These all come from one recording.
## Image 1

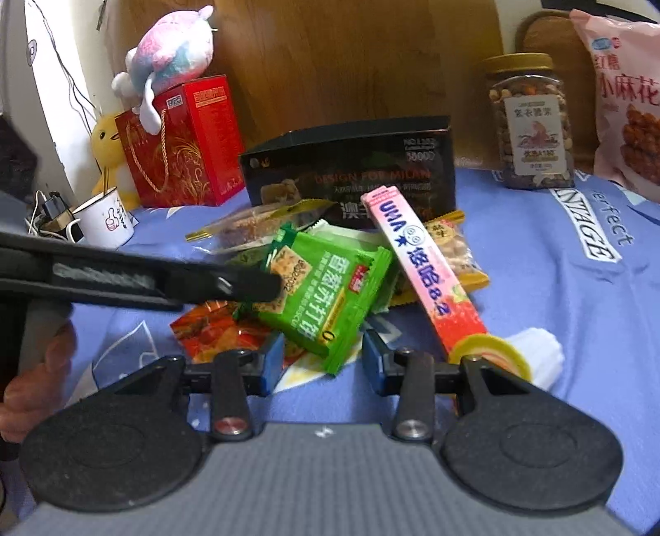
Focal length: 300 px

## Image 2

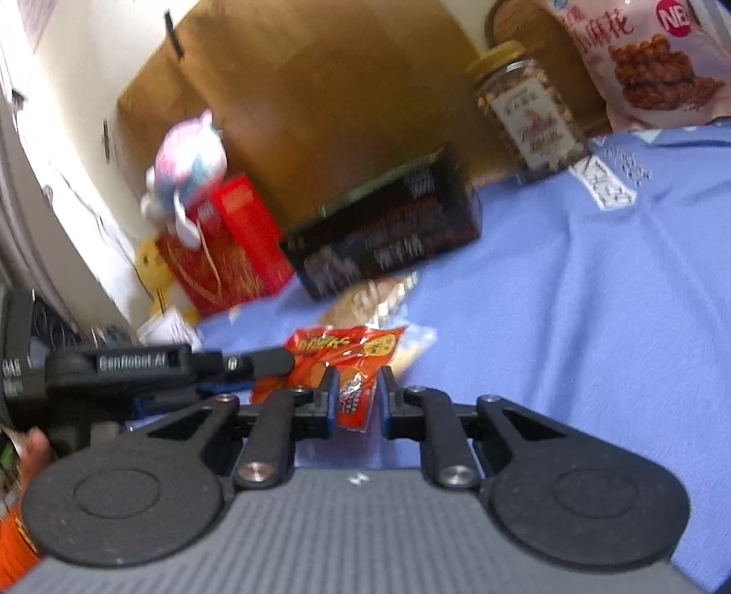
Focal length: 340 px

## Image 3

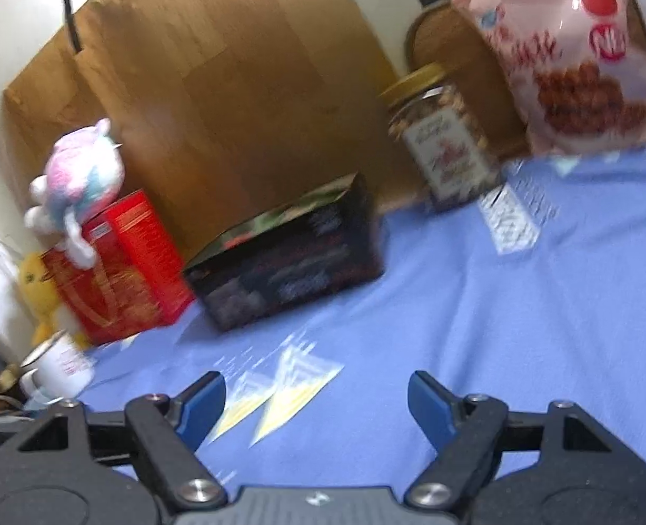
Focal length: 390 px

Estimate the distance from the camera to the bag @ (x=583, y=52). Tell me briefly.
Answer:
Around 0.282 metres.
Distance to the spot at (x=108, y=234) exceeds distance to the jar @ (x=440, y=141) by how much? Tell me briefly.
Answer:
Close to 0.097 metres.
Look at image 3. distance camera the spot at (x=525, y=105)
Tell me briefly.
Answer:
0.396 metres or so.
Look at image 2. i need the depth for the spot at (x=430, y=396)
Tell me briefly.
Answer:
0.094 metres or so.
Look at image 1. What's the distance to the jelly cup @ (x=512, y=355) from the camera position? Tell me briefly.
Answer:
It's about 0.097 metres away.
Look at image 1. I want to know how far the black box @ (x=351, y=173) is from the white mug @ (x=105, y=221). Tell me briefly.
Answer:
Looks like 0.373 metres.
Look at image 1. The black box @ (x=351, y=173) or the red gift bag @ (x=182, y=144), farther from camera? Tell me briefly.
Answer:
The red gift bag lies farther out.
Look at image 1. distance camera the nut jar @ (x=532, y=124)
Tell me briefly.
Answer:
About 0.242 metres.
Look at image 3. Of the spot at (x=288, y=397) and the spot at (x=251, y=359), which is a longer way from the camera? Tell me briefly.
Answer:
The spot at (x=251, y=359) lies farther out.
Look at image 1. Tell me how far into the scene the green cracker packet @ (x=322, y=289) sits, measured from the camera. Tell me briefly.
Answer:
The depth is 0.161 metres.
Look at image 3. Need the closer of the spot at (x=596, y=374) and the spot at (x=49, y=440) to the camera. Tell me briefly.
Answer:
The spot at (x=49, y=440) is closest.
